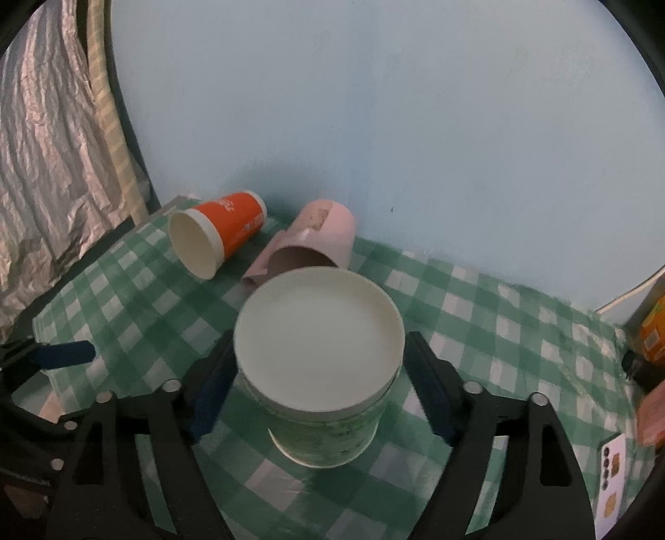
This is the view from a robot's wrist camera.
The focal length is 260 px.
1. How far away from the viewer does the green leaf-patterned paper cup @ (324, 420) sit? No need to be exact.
around 3 inches
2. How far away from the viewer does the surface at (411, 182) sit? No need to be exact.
around 10 inches
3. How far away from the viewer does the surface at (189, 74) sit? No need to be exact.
around 11 inches
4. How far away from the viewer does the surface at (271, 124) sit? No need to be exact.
around 11 inches
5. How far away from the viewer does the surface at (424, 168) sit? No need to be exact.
around 10 inches
